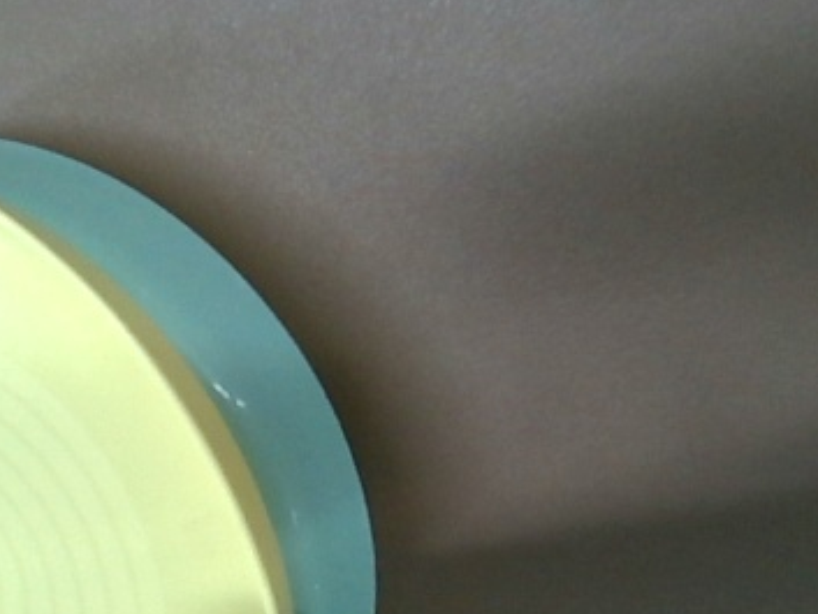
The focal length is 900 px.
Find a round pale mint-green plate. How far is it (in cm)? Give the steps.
Position in the image: (225, 318)
Opposite edges: (9, 142), (376, 587)
Apparent size = sqrt((376 - 9)**2 + (587 - 142)**2) = 577 px
Actual size ~ 11.9 cm
Distance from the camera = focal length * actual size / apparent size = 900 * 11.9 / 577 = 18.6 cm
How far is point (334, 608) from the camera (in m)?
0.17
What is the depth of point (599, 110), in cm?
14.9
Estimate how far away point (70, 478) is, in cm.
17.6
